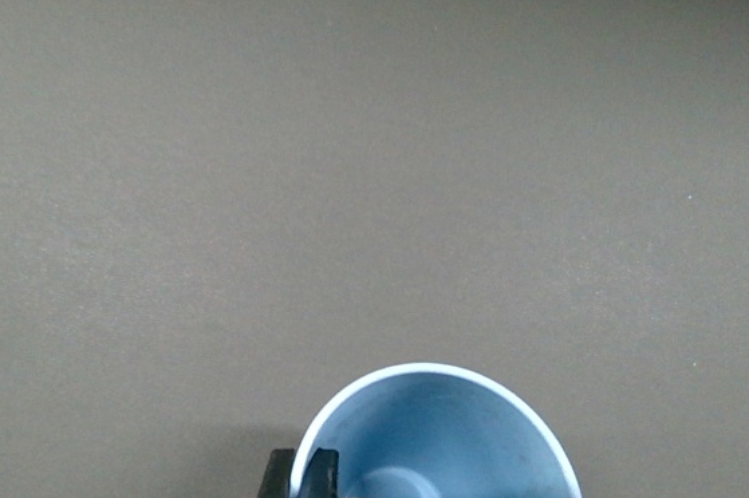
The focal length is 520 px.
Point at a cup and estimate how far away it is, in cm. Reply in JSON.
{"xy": [468, 477], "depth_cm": 19.8}
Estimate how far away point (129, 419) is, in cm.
23.4
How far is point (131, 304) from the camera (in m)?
0.24
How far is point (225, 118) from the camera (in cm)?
25.8
